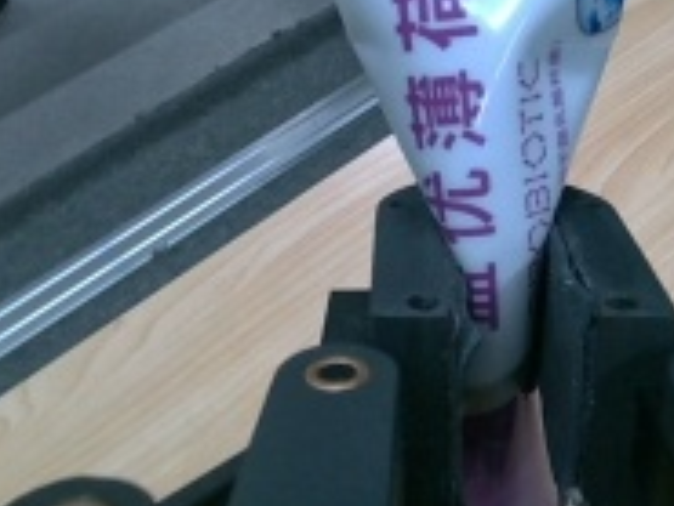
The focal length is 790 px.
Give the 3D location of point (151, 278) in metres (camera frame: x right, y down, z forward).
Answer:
(-0.281, 0.037, 1.251)

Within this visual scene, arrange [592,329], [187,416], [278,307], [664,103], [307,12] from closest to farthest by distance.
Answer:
[592,329]
[187,416]
[278,307]
[664,103]
[307,12]

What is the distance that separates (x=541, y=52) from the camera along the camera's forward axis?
0.256 ft

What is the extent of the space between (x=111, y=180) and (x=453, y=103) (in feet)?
4.481

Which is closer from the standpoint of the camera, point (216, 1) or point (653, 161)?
point (653, 161)

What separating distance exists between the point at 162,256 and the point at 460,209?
1219 millimetres

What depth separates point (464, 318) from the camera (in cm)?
9.1

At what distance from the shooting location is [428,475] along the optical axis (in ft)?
0.267

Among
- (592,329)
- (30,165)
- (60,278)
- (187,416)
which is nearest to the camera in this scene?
(592,329)

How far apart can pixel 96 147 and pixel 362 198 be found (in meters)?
1.077

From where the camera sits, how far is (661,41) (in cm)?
49.2

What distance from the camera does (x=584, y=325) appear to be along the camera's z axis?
77 mm

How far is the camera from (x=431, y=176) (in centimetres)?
8.6

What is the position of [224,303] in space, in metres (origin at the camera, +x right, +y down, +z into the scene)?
(-0.060, 0.027, 0.438)

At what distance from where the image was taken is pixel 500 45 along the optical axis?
7.6 centimetres

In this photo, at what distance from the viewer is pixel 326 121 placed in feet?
4.412

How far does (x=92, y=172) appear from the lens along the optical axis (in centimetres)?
140.3

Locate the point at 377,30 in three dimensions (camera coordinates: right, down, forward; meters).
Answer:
(0.004, -0.023, 0.079)

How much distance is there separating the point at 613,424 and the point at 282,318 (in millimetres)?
350

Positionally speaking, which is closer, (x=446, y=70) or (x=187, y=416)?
(x=446, y=70)

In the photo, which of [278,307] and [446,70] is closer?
[446,70]

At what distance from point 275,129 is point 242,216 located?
195 mm
